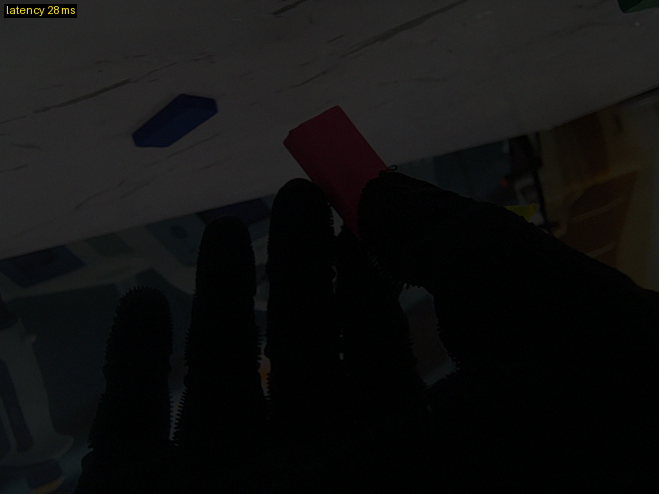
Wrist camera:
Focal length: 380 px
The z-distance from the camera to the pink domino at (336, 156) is eleven centimetres.
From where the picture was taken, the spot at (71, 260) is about fifty-two centimetres away.
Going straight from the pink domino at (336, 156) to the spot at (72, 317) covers fifty-five centimetres.
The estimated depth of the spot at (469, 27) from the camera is seventeen centimetres.
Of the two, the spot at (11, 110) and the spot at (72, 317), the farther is the spot at (72, 317).
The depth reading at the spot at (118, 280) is fifty-five centimetres.
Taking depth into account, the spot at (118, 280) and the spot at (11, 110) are forty-eight centimetres apart.
